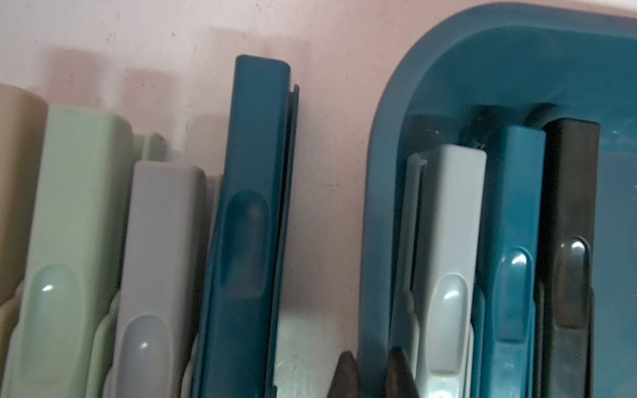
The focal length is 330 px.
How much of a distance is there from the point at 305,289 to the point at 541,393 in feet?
0.356

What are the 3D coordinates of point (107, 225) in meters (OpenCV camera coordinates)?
(-0.068, 0.008, 0.118)

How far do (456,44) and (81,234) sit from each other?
0.129 m

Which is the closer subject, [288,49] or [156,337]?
[156,337]

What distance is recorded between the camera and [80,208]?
0.373ft

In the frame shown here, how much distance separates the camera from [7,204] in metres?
0.116

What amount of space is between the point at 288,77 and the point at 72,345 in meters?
0.107

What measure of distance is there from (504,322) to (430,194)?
2.29 inches

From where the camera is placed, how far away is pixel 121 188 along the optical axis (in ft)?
0.401

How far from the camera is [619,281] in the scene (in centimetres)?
15.2

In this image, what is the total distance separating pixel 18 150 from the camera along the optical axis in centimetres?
11.8

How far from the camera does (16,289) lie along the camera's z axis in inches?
4.72

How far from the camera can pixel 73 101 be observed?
0.149 meters

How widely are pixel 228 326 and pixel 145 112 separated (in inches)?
3.67

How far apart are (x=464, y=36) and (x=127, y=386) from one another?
14.7 cm

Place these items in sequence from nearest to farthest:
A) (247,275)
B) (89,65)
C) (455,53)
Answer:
1. (455,53)
2. (247,275)
3. (89,65)

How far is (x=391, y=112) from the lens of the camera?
94 millimetres

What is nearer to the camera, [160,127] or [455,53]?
[455,53]

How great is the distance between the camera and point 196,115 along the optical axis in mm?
153

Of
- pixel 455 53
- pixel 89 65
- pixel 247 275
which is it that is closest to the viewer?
pixel 455 53

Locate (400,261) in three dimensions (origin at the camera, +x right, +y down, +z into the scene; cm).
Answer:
(3.6, 2.5, 13.8)

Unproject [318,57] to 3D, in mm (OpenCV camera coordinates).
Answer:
(1, -64, 159)

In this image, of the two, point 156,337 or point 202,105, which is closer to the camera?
point 156,337
